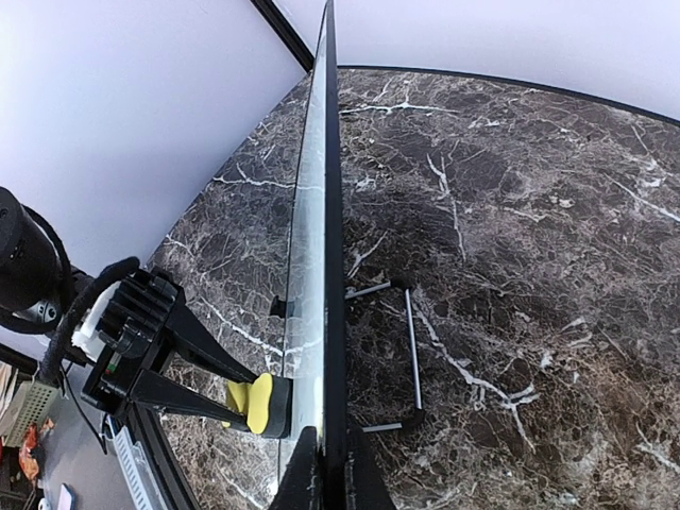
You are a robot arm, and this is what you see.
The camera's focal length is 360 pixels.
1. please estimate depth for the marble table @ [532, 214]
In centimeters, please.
33.5 cm
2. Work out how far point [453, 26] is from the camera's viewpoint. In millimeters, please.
456 mm
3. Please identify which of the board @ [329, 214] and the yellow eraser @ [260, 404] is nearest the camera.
the board
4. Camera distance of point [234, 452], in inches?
14.7 in
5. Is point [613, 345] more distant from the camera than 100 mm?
yes
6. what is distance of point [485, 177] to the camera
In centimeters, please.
38.8 cm
